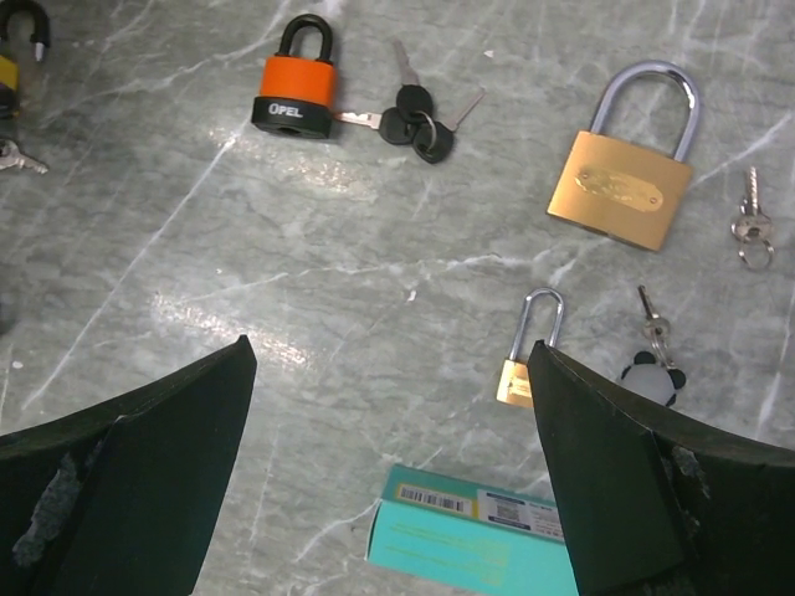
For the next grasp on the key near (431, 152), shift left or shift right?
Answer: right
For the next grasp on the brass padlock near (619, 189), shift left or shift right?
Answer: right
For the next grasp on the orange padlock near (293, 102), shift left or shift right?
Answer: left
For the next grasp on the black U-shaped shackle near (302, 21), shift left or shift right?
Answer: left
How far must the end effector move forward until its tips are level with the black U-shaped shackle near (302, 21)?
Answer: roughly 23.4 centimeters
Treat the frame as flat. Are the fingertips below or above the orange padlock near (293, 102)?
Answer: below
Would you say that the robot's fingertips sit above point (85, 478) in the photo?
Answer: yes
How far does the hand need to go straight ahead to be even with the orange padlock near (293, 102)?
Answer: roughly 18.7 centimeters
